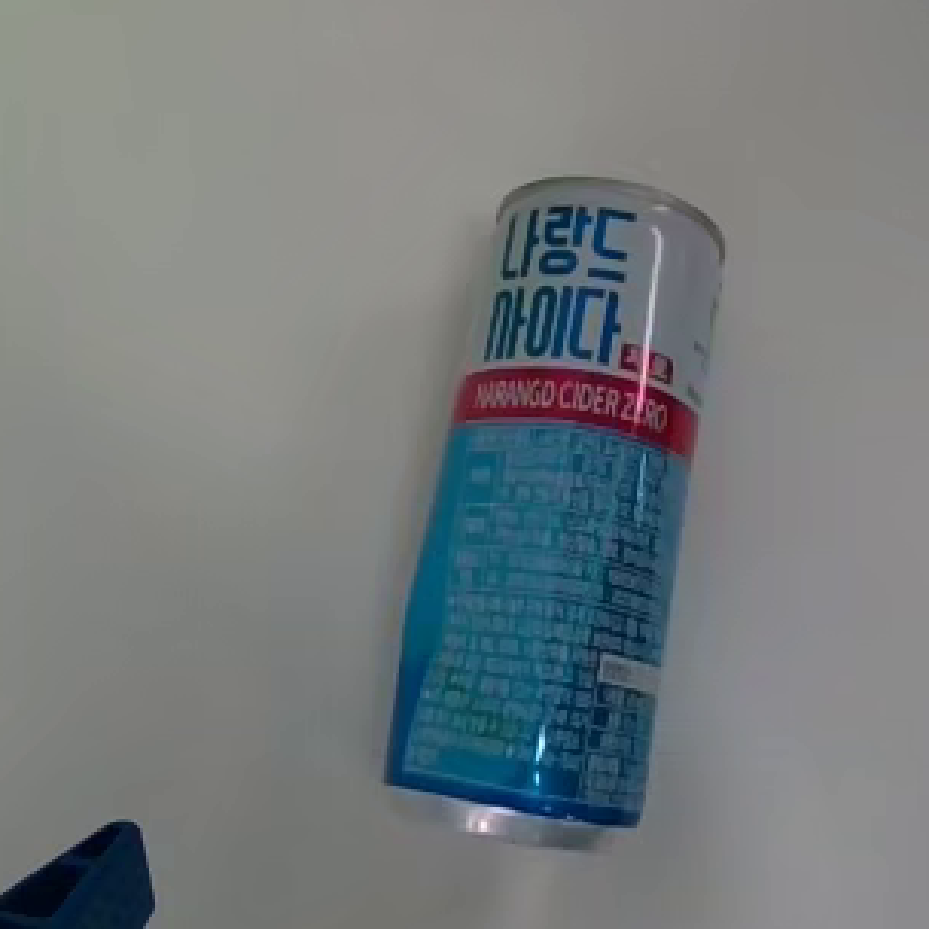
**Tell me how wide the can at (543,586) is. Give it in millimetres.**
50 mm

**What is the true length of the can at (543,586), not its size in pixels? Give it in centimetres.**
13.1 cm

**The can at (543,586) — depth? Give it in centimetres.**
22.7 cm

